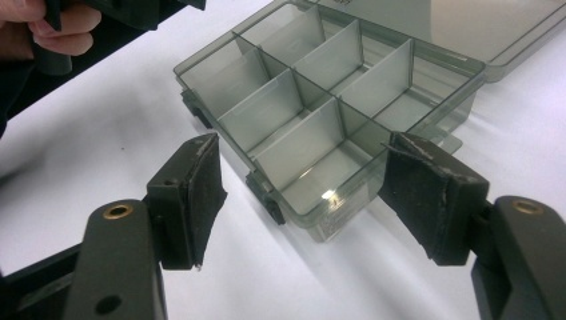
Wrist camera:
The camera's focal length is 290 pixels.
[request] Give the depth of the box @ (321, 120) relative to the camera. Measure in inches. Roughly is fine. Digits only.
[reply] 7
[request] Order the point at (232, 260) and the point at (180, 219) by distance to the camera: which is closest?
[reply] point at (180, 219)
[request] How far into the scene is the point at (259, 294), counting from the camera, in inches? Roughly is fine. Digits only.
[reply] 6
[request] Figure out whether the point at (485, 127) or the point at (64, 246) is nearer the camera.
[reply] point at (485, 127)
